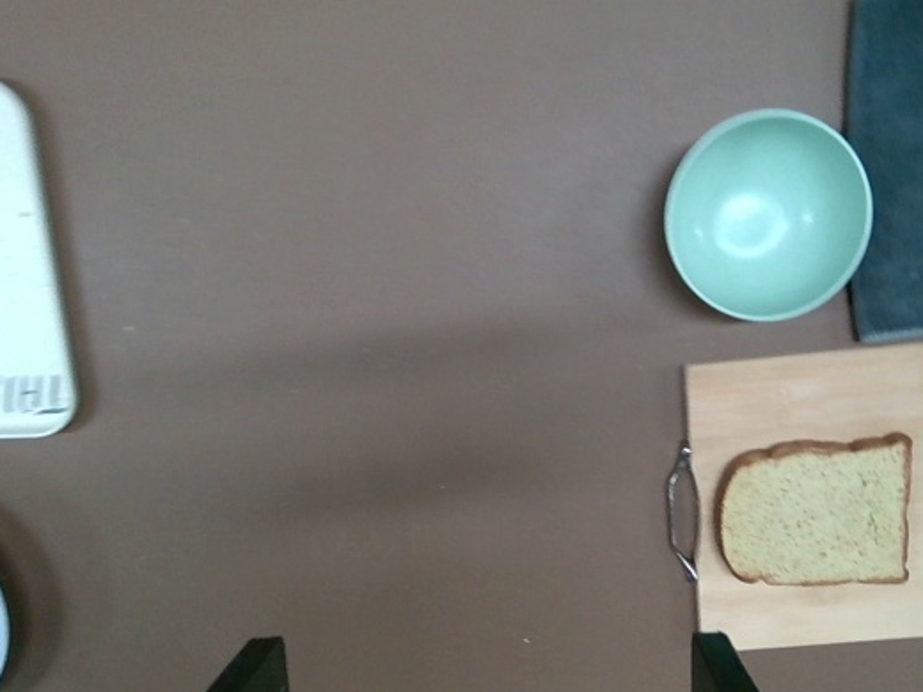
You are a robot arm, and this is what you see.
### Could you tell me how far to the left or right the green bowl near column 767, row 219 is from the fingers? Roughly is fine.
Right by 18 cm

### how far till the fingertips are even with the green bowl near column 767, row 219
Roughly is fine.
34 cm

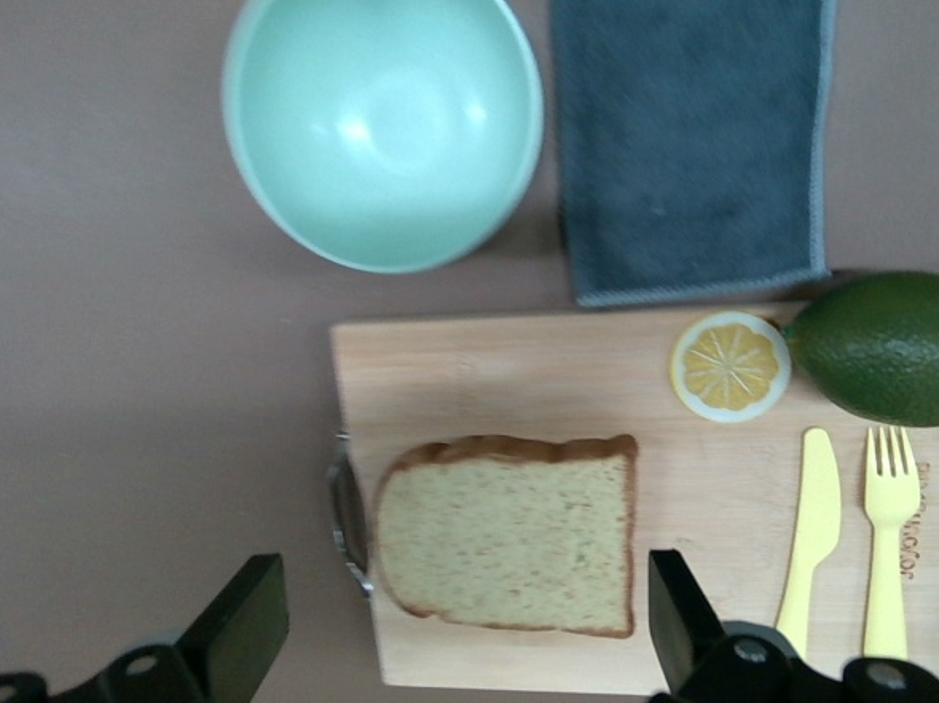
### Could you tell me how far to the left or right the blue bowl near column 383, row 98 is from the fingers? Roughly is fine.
Left by 5 cm

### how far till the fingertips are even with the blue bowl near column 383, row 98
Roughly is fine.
15 cm

